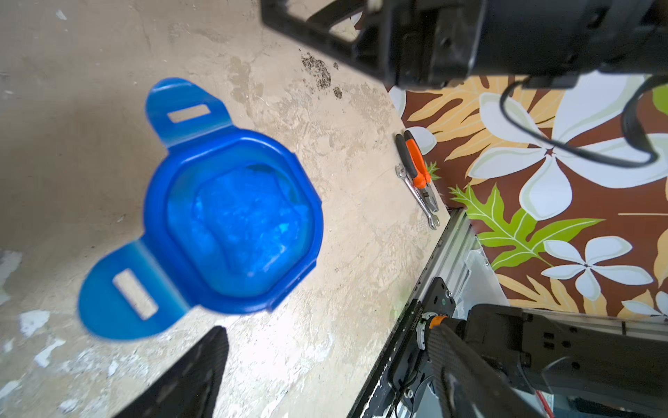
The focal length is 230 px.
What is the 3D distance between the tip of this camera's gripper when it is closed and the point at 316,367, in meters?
0.22

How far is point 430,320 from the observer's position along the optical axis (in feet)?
1.23

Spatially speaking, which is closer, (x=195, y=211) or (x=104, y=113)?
(x=195, y=211)

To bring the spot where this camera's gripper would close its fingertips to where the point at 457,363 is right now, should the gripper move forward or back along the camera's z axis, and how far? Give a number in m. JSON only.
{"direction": "back", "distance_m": 0.020}

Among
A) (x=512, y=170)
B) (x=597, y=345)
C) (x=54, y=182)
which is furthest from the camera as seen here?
(x=512, y=170)

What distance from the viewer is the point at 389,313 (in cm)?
36.2

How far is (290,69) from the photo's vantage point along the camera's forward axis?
1.116 ft

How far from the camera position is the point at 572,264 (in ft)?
1.57

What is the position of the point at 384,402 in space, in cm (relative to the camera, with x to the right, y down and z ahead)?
(7.1, 25.1, 32.1)

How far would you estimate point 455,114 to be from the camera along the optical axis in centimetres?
48.6

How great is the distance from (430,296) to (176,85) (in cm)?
43.7

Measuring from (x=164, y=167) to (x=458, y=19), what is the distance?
0.12 m

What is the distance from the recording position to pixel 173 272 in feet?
0.30

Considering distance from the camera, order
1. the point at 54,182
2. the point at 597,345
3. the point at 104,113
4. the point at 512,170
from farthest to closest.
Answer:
the point at 512,170 > the point at 597,345 > the point at 104,113 > the point at 54,182

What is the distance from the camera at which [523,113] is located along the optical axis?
0.41m

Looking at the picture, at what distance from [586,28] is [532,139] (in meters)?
0.44

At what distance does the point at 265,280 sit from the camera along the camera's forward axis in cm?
11.4

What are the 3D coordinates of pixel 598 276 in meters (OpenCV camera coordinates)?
(0.524, 0.129, 0.459)

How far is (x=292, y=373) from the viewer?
256 millimetres

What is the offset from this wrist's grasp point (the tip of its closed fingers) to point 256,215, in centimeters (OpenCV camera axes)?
(-3.8, -4.7, 2.2)

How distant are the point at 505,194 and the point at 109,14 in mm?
660

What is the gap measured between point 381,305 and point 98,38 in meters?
0.43

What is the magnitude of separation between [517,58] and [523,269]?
2.043 ft

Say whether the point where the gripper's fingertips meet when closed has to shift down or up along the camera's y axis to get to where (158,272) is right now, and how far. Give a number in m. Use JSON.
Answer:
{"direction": "up", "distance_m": 0.027}

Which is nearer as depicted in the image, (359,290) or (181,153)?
(181,153)

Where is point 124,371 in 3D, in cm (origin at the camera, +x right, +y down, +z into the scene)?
(-16.2, 12.0, 18.2)
